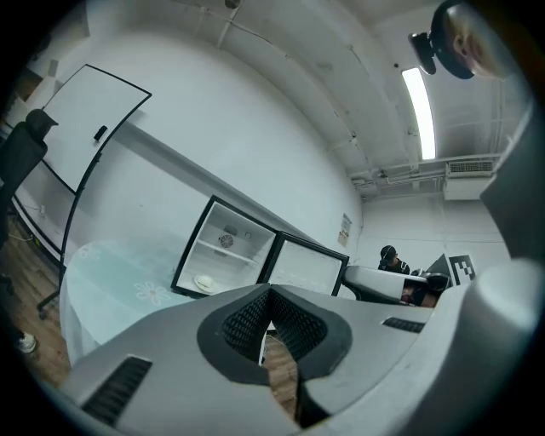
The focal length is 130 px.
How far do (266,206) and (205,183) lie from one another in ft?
1.936

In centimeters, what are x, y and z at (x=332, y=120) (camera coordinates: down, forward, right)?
(-142.5, 150.1, 86.8)

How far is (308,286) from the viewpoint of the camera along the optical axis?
0.599m

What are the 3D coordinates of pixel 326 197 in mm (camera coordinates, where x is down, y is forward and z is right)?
(-316, 1796, 793)

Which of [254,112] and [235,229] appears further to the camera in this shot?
[254,112]

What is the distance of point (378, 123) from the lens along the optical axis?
4.289 ft

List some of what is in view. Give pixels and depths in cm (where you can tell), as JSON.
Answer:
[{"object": "plate", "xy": [205, 282], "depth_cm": 55.5}, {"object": "fridge", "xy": [226, 248]}]

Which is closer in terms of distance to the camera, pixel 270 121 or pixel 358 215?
pixel 270 121

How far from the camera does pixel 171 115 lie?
2.358ft

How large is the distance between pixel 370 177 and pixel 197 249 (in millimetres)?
2850

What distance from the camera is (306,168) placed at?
5.127 feet

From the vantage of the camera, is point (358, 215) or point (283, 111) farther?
point (358, 215)

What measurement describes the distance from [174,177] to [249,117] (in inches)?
36.24

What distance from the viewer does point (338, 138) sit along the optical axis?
171.0 cm

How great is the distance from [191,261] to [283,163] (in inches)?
49.16

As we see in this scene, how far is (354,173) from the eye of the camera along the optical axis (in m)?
2.158

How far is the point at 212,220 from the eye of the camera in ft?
2.362

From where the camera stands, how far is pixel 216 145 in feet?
3.121
